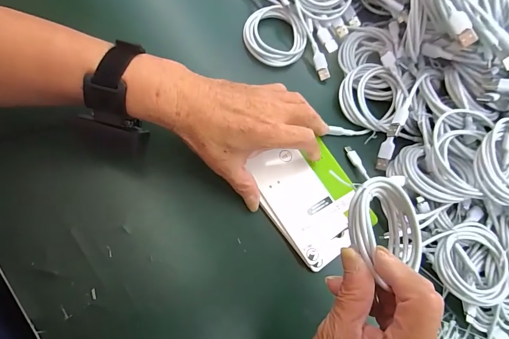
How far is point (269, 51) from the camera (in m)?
0.416
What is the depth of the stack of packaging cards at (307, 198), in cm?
37.2
